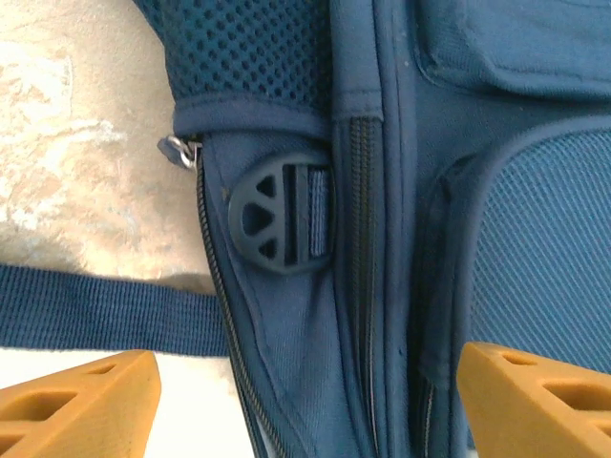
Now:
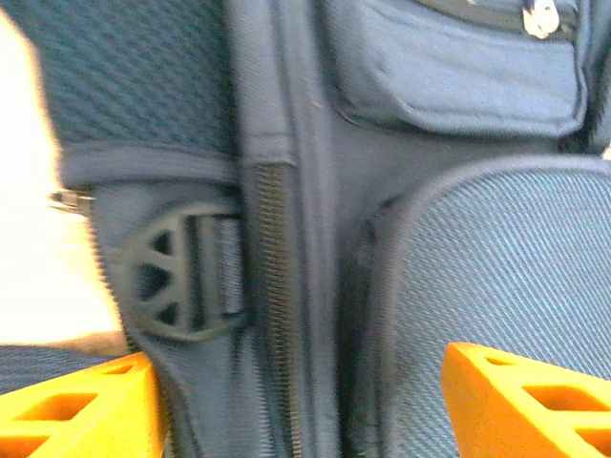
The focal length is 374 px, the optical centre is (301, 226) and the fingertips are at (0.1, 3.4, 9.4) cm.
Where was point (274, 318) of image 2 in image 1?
[356, 262]
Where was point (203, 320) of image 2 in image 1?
[295, 257]
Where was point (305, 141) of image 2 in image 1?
[393, 98]
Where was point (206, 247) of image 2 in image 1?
[300, 194]
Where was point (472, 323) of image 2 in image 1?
[543, 279]
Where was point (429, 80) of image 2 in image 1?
[516, 40]
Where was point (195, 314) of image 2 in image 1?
[288, 252]
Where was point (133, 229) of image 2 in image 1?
[240, 173]
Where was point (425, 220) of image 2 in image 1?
[505, 176]
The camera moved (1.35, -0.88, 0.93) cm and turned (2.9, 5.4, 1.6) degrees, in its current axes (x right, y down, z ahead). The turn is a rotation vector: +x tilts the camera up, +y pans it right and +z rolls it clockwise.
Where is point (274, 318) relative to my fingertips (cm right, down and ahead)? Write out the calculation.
Match in image 1: (356, 262)
Lens distortion: small
Without the rotation = (356, 262) rotated by (-2.9, -5.4, -1.6) degrees = (322, 280)
Parallax in x = 322 - 274 = 48 px
Pixels from centre = 322 - 301 = 21 px
Depth = (focal length * move right - pixels from centre * move ahead) / parallax = (374 * 1.35 - 21 * 0.93) / 48 = (504.9 - 19.53) / 48 = 485.37 / 48 = 10.1 cm
Right of the camera = (x - centre x) * depth / focal length = (274 - 301) * 10.1 / 374 = -0.7 cm
Down from the camera = (y - centre y) * depth / focal length = (318 - 226) * 10.1 / 374 = 2.5 cm
From the fingertips = (right, down, depth) - fingertips = (-0.7, 2.5, 10.1) - (0.1, 3.4, 9.4) = (-0.8, -0.9, 0.7) cm
Between the fingers? maybe
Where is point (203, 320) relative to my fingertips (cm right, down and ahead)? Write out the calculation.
Match in image 1: (295, 257)
Lens distortion: small
Without the rotation = (295, 257) rotated by (-2.9, -5.4, -1.6) degrees = (261, 277)
Parallax in x = 261 - 203 = 58 px
Pixels from centre = 261 - 301 = -40 px
Depth = (focal length * move right - pixels from centre * move ahead) / parallax = (374 * 1.35 - (-40) * 0.93) / 58 = (504.9 - (-37.2)) / 58 = 542.1 / 58 = 9.3 cm
Right of the camera = (x - centre x) * depth / focal length = (203 - 301) * 9.3 / 374 = -2.4 cm
Down from the camera = (y - centre y) * depth / focal length = (320 - 226) * 9.3 / 374 = 2.3 cm
From the fingertips = (right, down, depth) - fingertips = (-2.4, 2.3, 9.3) - (0.1, 3.4, 9.4) = (-2.5, -1.1, -0.1) cm
Between the fingers? maybe
